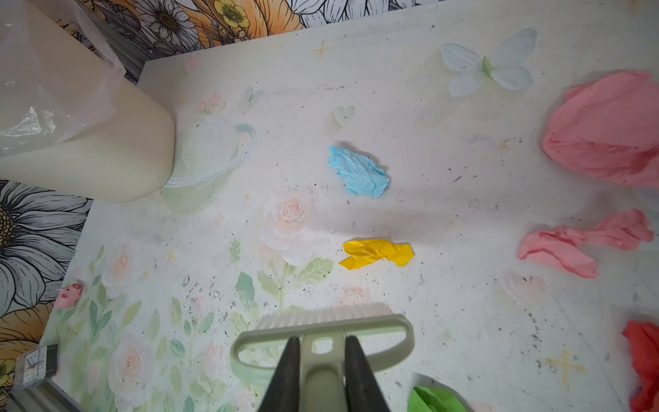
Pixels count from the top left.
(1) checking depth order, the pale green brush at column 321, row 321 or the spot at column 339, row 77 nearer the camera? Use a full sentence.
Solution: Weighing the pale green brush at column 321, row 321 against the spot at column 339, row 77 for camera distance, the nearer is the pale green brush at column 321, row 321.
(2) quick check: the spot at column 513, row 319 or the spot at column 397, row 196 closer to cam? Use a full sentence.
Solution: In this photo, of the spot at column 513, row 319 and the spot at column 397, row 196, the one closer to the camera is the spot at column 513, row 319.
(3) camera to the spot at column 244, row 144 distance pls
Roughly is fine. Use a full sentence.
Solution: The spot at column 244, row 144 sits 16in from the camera.
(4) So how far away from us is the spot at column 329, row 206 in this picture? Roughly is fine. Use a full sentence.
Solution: Along the camera's viewing axis, the spot at column 329, row 206 is 13in out.
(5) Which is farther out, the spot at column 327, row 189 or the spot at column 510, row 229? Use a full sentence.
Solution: Between the spot at column 327, row 189 and the spot at column 510, row 229, the greater distance from the camera belongs to the spot at column 327, row 189.
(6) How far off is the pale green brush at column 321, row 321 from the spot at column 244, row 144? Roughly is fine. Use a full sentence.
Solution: The vector from the spot at column 244, row 144 to the pale green brush at column 321, row 321 has a length of 15in.
